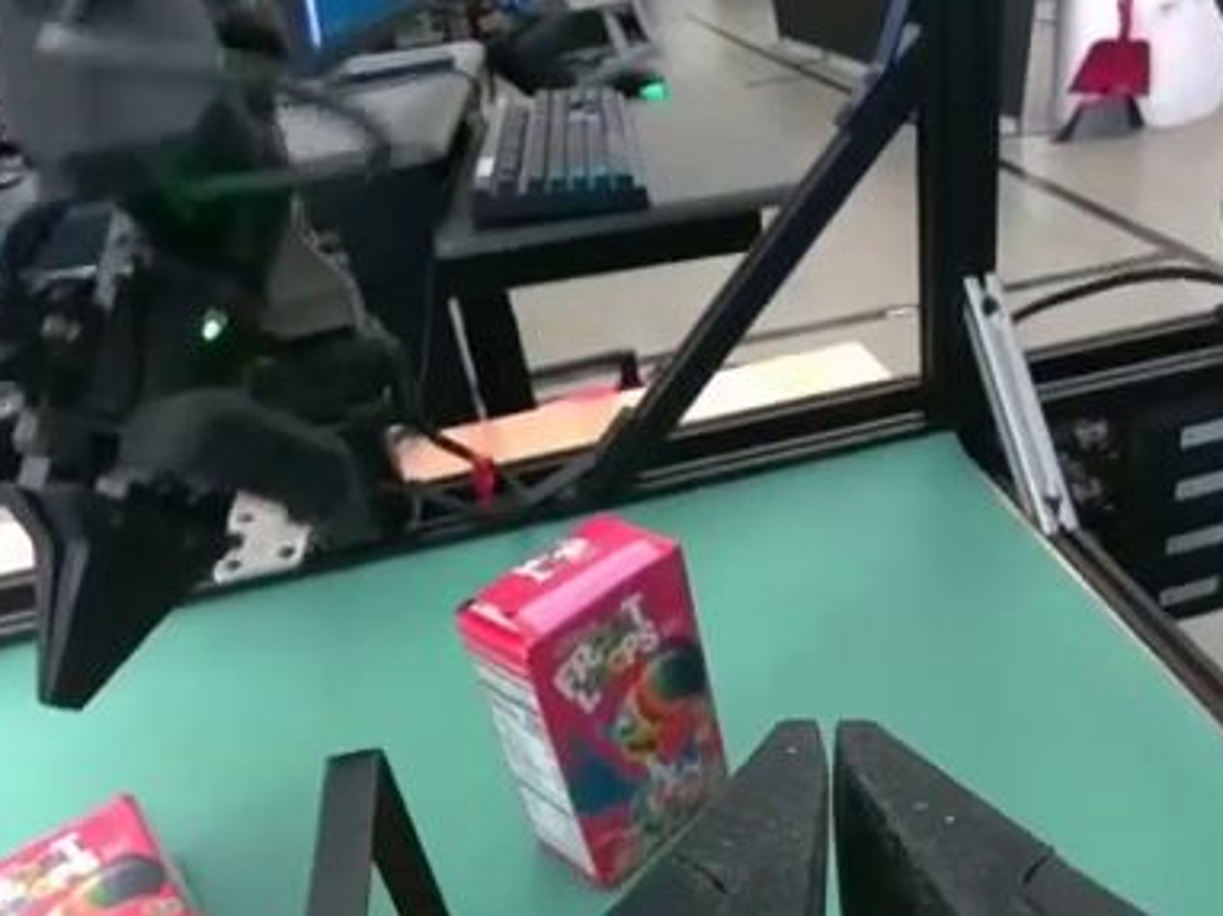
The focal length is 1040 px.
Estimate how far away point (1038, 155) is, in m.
4.009
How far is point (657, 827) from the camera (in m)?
0.400
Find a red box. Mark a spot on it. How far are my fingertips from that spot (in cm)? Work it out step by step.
Where the fingertips would meet: pixel (829, 764), depth ≈ 11.0 cm
Red box: pixel (577, 632), depth ≈ 34.1 cm
Forward = object depth − fingertip depth = 34.1 − 11.0 = 23.1 cm
Right of the fingertips ≈ -6.1 cm
Down from the fingertips ≈ -0.3 cm
Straight-line distance = √(forward² + right² + down²) = √(23.1² + (-6.1)² + (-0.3)²) = 23.9 cm
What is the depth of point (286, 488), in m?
0.312
